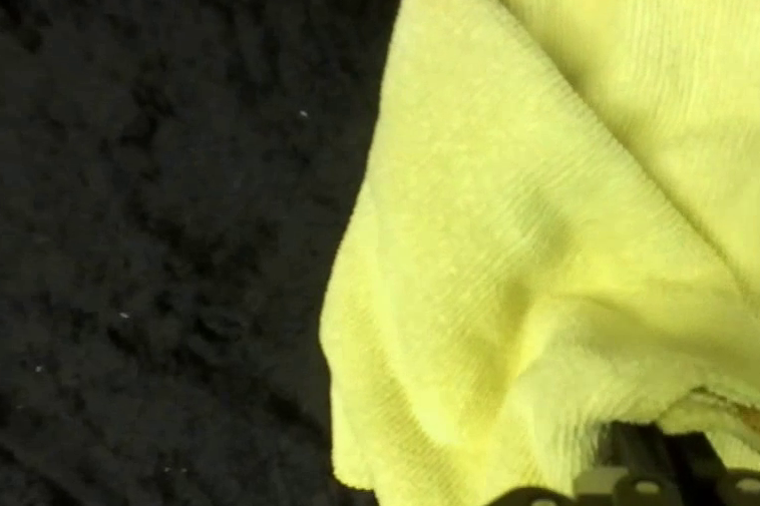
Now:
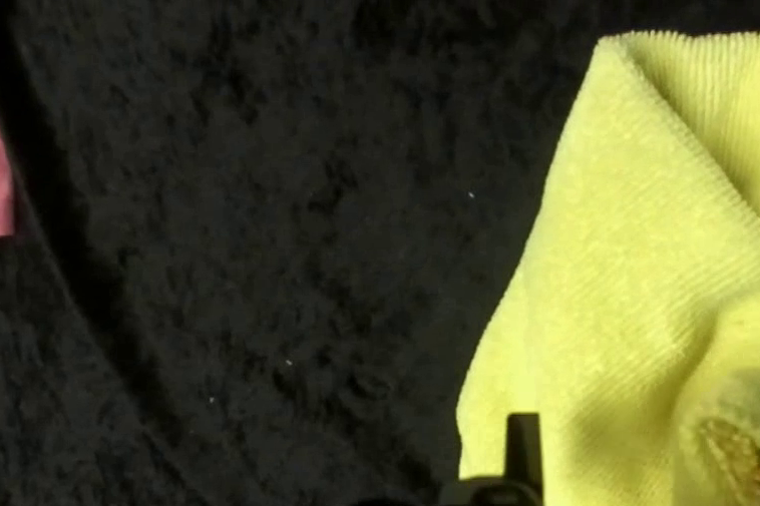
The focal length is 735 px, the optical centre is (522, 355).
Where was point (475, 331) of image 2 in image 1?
[327, 255]
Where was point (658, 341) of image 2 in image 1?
[507, 238]
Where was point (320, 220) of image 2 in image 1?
[137, 156]
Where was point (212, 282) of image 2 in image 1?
[17, 237]
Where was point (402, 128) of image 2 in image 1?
[217, 46]
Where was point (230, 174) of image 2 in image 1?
[19, 112]
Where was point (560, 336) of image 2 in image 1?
[418, 244]
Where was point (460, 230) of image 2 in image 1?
[297, 152]
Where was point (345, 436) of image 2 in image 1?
[200, 385]
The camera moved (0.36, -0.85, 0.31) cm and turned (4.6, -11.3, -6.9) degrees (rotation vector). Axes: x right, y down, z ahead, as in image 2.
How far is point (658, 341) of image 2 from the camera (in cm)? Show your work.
Match in image 1: (507, 238)
Lens distortion: small
Without the rotation = (507, 238) rotated by (-4.6, 11.3, 6.9) degrees = (663, 304)
Disparity in y = 304 - 341 = -37 px
Pixels from centre = 304 - 355 = -51 px
Depth = (focal length × move down - pixels from centre × move ahead) / disparity = (735 × (-0.85) - (-51) × 0.31) / (-37) = (-624.75 - (-15.81)) / (-37) = -608.94 / (-37) = 16.5 cm
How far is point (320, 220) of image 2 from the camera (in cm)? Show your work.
Match in image 1: (137, 156)
Lens distortion: small
Without the rotation = (137, 156) rotated by (-4.6, 11.3, 6.9) degrees = (332, 198)
Disparity in y = 198 - 220 = -22 px
Pixels from centre = 198 - 355 = -157 px
Depth = (focal length × move down - pixels from centre × move ahead) / disparity = (735 × (-0.85) - (-157) × 0.31) / (-22) = (-624.75 - (-48.67)) / (-22) = -576.08 / (-22) = 26.2 cm
